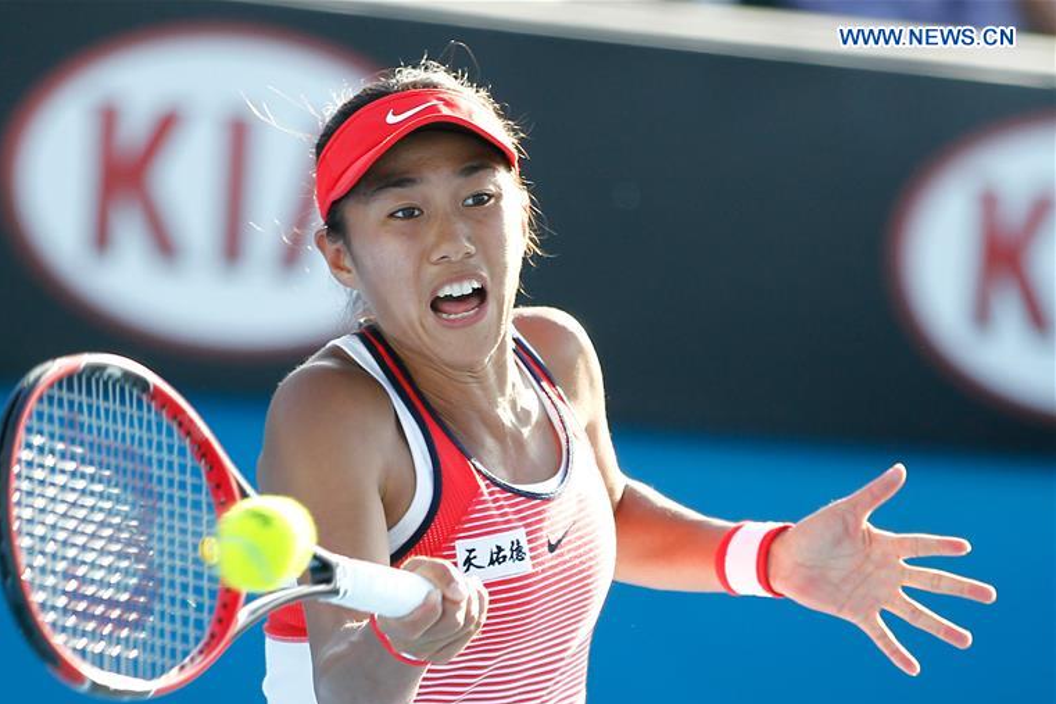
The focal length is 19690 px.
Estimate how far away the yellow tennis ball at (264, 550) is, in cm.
1477.5
